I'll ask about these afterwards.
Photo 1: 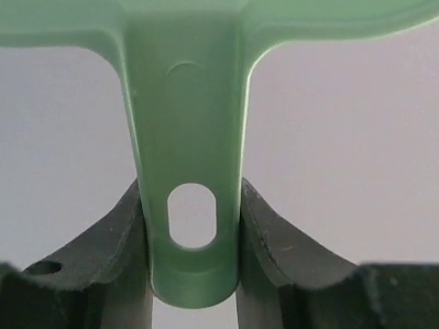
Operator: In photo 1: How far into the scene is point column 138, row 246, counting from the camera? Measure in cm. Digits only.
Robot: 9.1
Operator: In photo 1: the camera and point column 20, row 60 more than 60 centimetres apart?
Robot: Nope.
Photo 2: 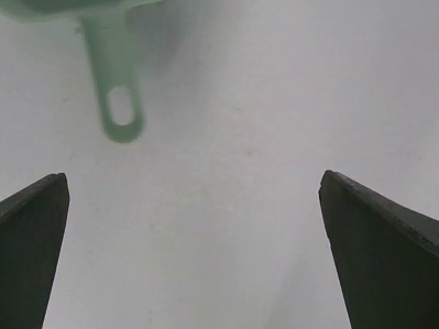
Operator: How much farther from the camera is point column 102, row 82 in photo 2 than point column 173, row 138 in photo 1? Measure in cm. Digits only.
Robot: 18.1
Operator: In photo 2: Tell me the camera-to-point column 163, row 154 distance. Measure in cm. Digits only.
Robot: 29.9
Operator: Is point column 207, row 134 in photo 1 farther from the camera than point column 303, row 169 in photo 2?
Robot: Nope.
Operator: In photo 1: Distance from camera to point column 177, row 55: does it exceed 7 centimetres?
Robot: Yep.
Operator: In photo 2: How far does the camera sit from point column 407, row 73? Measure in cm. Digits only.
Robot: 30.5
